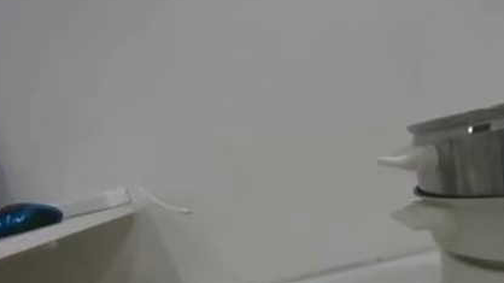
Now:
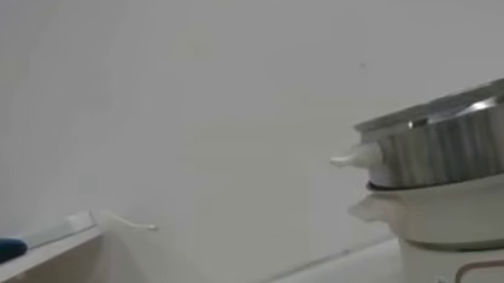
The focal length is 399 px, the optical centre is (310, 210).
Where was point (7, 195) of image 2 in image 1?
[50, 164]
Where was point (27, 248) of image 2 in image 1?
[62, 217]
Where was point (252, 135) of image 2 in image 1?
[295, 129]
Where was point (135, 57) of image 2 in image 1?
[188, 39]
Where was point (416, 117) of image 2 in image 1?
[478, 122]
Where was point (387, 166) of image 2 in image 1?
[441, 172]
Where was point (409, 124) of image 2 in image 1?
[468, 129]
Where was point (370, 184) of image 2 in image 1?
[418, 189]
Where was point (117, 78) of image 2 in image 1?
[168, 59]
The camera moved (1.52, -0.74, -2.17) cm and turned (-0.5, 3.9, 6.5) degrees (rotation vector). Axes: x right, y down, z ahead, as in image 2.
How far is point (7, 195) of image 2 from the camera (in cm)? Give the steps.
Same point in image 1: (50, 164)
Lens distortion: small
With the camera's turn undone = (50, 164) rotated by (0.5, -3.9, -6.5) degrees = (5, 191)
Shift in y = 191 − 195 = -4 px, too small to triangulate
Depth ≈ 73.1 cm
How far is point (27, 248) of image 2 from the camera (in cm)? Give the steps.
Same point in image 1: (62, 217)
Lens distortion: small
With the camera's turn undone = (62, 217) rotated by (0.5, -3.9, -6.5) degrees = (25, 245)
Shift in y = 245 − 248 = -3 px, too small to triangulate
Depth ≈ 60.9 cm
